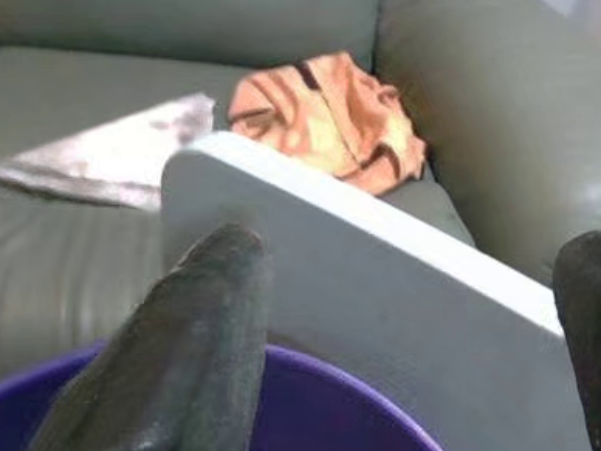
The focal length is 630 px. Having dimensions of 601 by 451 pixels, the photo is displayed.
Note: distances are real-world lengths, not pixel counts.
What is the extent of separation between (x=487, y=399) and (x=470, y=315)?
52 mm

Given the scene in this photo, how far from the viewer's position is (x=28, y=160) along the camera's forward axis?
0.658 meters

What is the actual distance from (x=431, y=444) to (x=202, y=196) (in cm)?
19.4

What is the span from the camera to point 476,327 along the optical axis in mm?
325

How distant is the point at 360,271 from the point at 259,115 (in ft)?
1.437

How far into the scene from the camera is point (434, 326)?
339 mm

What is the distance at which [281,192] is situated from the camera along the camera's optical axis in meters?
0.357

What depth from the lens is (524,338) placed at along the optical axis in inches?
12.32

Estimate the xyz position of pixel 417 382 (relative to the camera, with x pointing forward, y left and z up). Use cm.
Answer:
(35.9, -6.8, -9.1)

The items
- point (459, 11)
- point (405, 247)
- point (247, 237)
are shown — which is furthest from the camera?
point (459, 11)

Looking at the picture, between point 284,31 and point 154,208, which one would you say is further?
point 284,31

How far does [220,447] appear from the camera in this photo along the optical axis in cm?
7.0

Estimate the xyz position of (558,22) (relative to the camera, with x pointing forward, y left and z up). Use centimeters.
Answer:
(78.3, -33.5, 26.5)

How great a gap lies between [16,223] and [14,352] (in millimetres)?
124

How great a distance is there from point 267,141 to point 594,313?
670 millimetres

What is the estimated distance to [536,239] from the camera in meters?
0.576

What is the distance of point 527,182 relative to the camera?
0.609 metres

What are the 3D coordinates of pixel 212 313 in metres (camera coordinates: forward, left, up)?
(0.073, 0.010, -0.010)

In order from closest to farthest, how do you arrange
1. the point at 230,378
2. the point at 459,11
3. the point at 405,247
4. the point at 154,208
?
the point at 230,378 < the point at 405,247 < the point at 154,208 < the point at 459,11

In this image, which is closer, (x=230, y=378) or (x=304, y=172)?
(x=230, y=378)

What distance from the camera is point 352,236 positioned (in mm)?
345

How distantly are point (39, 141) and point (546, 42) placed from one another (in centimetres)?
59.4
